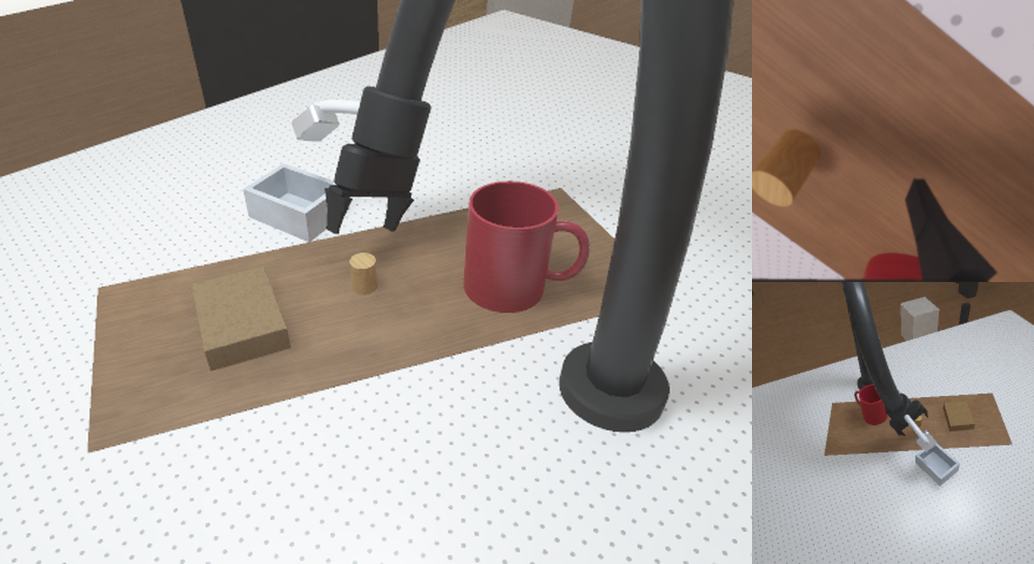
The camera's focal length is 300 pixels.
How far is the cylinder at (785, 167) from where the picture was taken?
Answer:
14.8 cm, roughly.
Straight-line distance, point (789, 234) to the cylinder at (785, 167)?
Answer:
approx 14.3 cm
Find which of point (945, 7) and point (816, 132) lies farther from the camera.
Answer:
My answer is point (816, 132).
From where this photo was taken, how far away is point (1025, 36)?
Answer:
11.3 cm or so.
